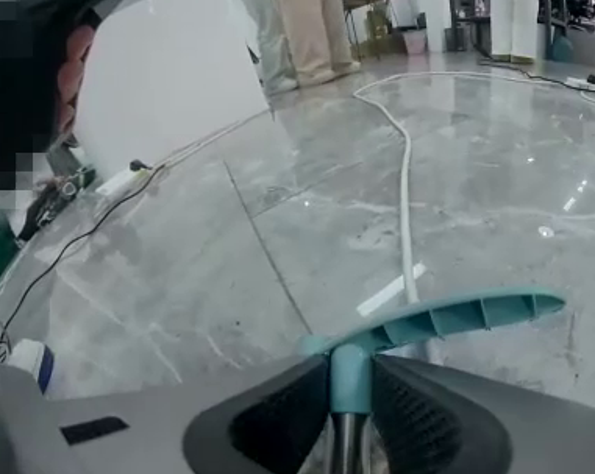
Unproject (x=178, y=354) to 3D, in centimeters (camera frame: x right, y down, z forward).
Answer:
(-10.0, 9.4, 17.8)

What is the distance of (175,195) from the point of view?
472 millimetres

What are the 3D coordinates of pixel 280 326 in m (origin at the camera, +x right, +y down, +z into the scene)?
(-0.014, 0.064, 0.164)

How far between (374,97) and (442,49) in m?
2.794

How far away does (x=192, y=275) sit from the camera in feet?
0.815

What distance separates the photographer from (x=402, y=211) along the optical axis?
20.1 cm

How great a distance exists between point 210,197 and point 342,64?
140.8 centimetres

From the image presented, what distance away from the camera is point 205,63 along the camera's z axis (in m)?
0.776

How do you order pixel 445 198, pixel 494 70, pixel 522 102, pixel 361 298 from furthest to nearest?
pixel 494 70 → pixel 522 102 → pixel 445 198 → pixel 361 298

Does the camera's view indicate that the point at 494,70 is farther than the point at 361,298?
Yes

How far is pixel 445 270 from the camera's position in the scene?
0.143 meters

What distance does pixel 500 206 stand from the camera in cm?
16.1

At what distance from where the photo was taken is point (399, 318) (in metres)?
0.089

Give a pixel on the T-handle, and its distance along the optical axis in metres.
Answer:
[447, 317], 0.084 metres

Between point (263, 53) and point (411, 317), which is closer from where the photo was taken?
point (411, 317)

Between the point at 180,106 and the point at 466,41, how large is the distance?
300.5 centimetres

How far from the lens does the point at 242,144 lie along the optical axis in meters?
0.596

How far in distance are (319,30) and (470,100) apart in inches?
43.88
